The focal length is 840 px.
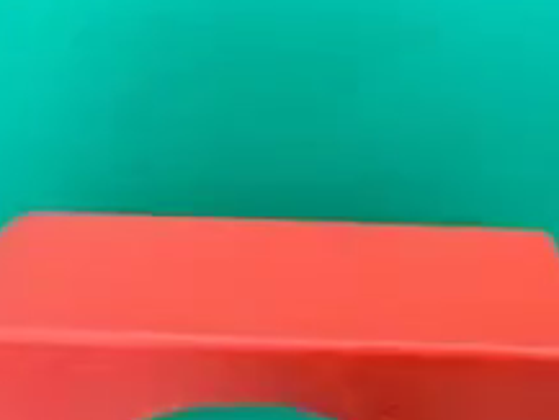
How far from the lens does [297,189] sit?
12.0cm

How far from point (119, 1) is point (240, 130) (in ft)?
0.071

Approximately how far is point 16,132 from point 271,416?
0.172 feet

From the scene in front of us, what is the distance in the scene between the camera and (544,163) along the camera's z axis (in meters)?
0.121

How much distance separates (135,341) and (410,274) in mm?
27

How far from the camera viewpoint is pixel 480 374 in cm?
6.5

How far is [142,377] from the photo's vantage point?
0.070 m

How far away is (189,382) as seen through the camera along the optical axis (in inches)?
2.74

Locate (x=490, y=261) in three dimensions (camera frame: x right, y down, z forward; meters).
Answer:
(0.022, 0.005, 0.083)

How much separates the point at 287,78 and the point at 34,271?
0.049 m

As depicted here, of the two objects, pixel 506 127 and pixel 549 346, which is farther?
pixel 506 127

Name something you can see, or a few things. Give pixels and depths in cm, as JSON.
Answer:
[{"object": "red arch block", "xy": [248, 398], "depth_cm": 7.0}]

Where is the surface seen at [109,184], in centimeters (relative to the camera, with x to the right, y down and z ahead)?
(-2.2, -0.3, 11.8)

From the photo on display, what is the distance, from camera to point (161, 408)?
0.232 ft

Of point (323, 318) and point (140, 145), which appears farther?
point (140, 145)

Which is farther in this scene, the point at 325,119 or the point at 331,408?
the point at 325,119

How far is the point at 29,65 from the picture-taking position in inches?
4.52

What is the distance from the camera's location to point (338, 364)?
6.7 cm
